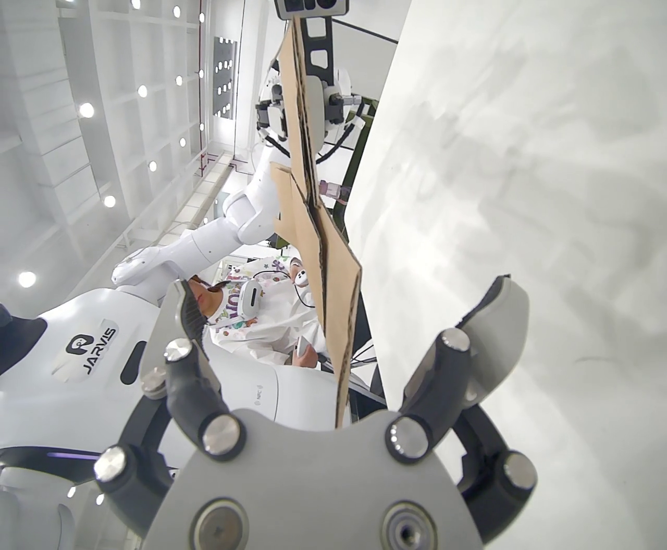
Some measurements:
<question>Which is nearer to the camera, would you say: the surface at (x=296, y=314) or the surface at (x=506, y=157)?</question>
<answer>The surface at (x=506, y=157)</answer>
<question>How far into the scene is the surface at (x=580, y=72), counting from the camera?</question>
<answer>Approx. 16.7cm</answer>
<question>The surface at (x=143, y=209) is how far from the camera?</question>
<answer>Approx. 503.5cm</answer>
<question>What depth would a depth sensor at the camera report for the surface at (x=269, y=347)?</question>
<answer>Approx. 98.0cm</answer>
<question>From this vantage point, how far off is the surface at (x=553, y=33)?</question>
<answer>Approx. 18.8cm</answer>
